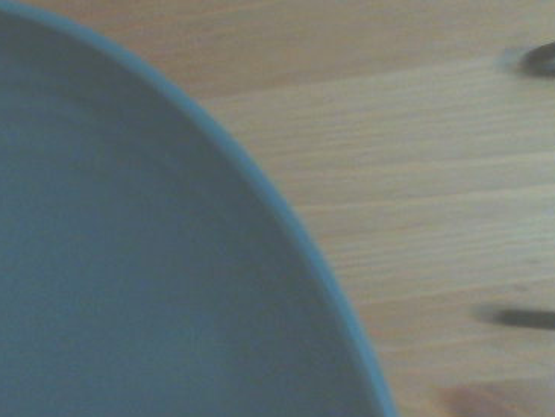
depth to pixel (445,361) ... 0.257 meters.
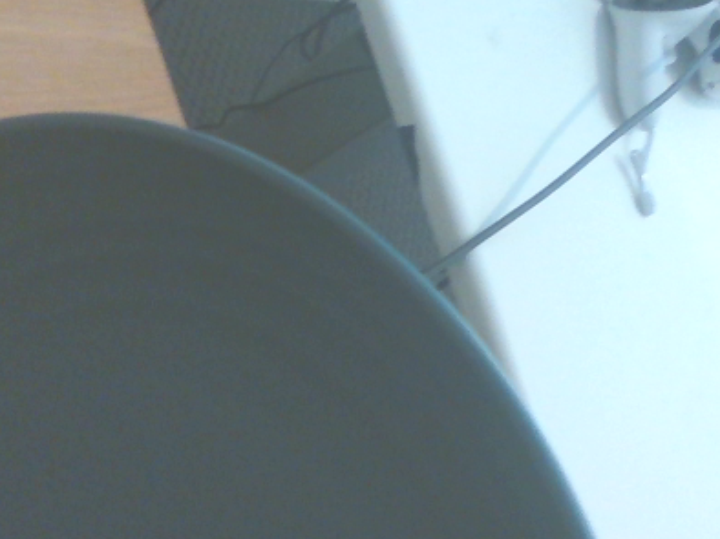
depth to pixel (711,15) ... 0.704 meters.
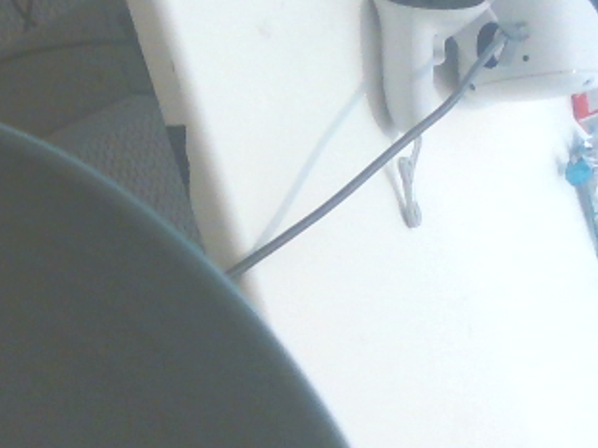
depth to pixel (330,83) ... 0.625 meters.
